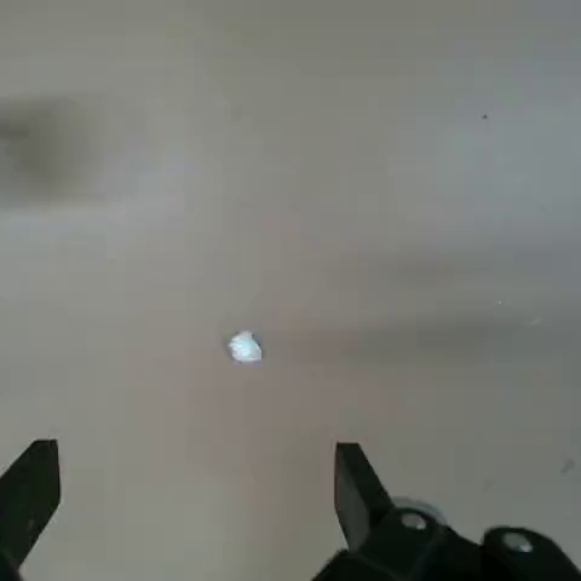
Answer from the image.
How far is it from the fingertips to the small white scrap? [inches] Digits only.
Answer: 14.5
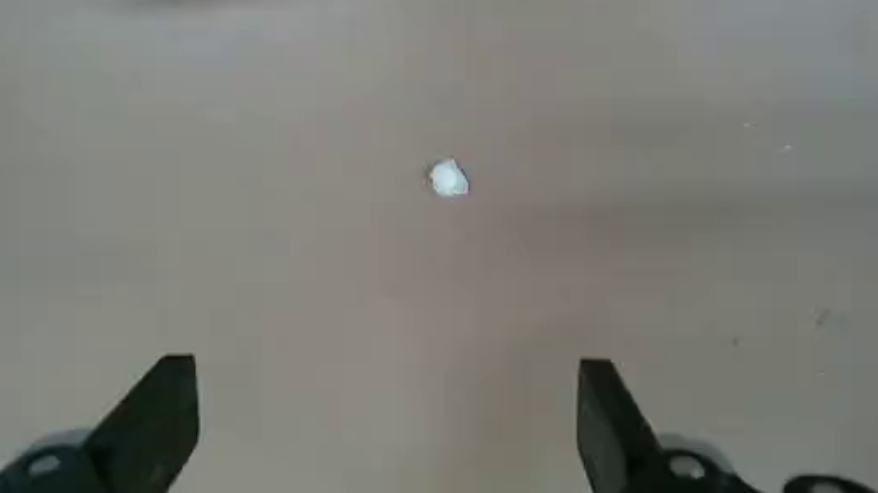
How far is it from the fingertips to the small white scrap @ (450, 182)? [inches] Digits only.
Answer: 17.7
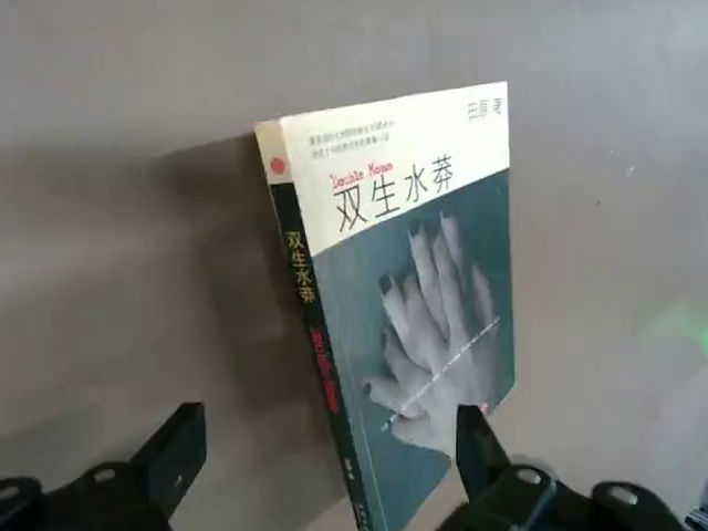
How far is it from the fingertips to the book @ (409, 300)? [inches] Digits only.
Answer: 2.9
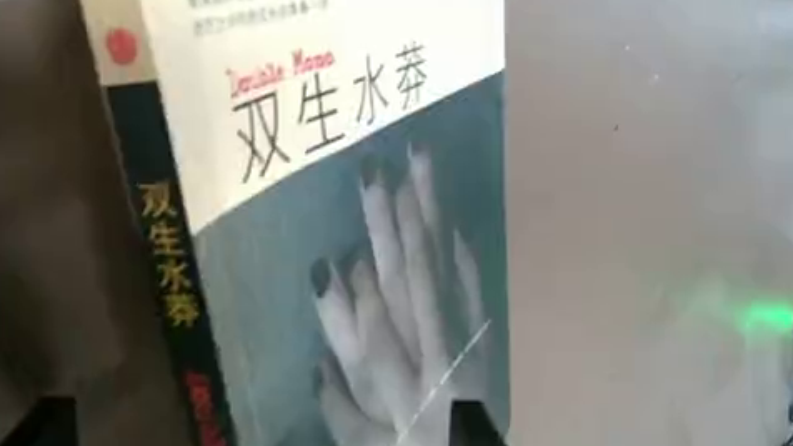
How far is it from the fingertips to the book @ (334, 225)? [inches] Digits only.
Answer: 1.9
